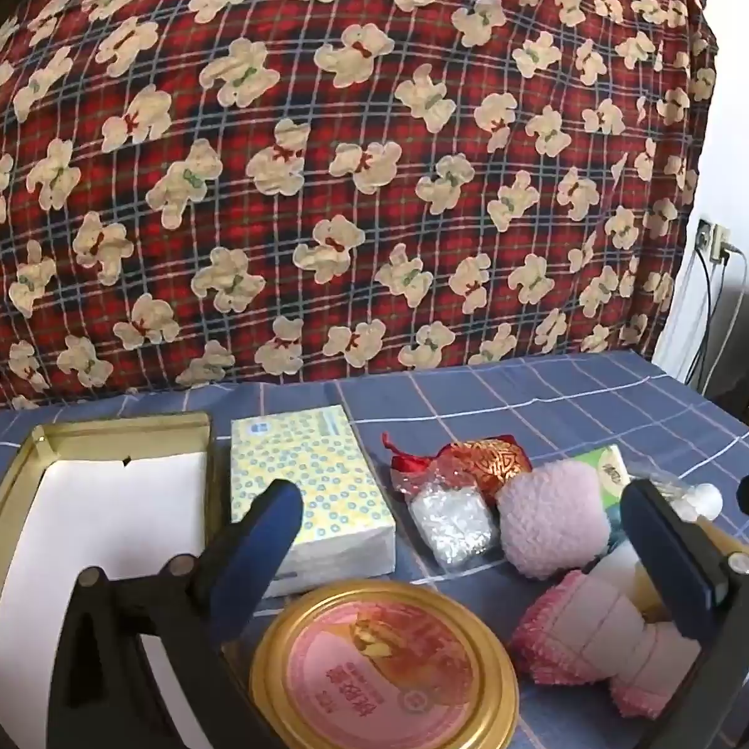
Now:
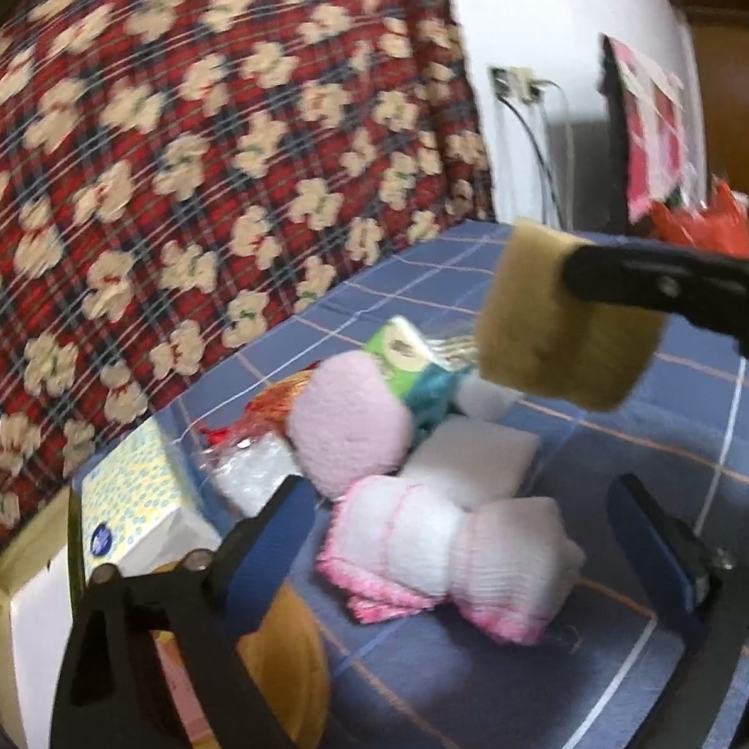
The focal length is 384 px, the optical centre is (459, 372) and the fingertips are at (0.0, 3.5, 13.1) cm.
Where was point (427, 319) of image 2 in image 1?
[597, 438]
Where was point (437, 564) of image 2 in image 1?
[623, 655]
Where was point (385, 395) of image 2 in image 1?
[600, 510]
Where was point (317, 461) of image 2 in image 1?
[525, 537]
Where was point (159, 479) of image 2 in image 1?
[365, 485]
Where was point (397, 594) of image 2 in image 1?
[580, 669]
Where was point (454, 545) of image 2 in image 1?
[639, 645]
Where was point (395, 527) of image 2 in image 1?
[604, 623]
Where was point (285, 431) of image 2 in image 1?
[493, 494]
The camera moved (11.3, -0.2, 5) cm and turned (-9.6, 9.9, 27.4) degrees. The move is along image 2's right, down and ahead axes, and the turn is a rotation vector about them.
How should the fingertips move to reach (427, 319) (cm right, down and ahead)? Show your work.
Match in image 1: (597, 438)
Lens distortion: too large to triangulate
Estimated depth ≈ 37.6 cm
Right of the camera = (x − centre x) × depth ÷ focal length = (427 − 459) × 37.6 ÷ 384 = -3.1 cm
Down from the camera = (y − centre y) × depth ÷ focal length = (319 − 372) × 37.6 ÷ 384 = -5.2 cm
Offset = (right, down, depth) − fingertips = (-3.1, -5.2, 37.6) − (0.0, 3.5, 13.1) = (-3.1, -8.7, 24.5) cm
Would closing now pinch that exact spot? no
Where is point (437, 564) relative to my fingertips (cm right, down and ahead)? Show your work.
Match in image 1: (623, 655)
Lens distortion: too large to triangulate
Estimated depth ≈ 12.5 cm
Right of the camera ≈ -0.8 cm
Down from the camera ≈ 6.8 cm
Offset = (right, down, depth) − fingertips = (-0.8, 6.8, 12.5) − (0.0, 3.5, 13.1) = (-0.8, 3.3, -0.6) cm
Would closing now pinch that exact spot? no
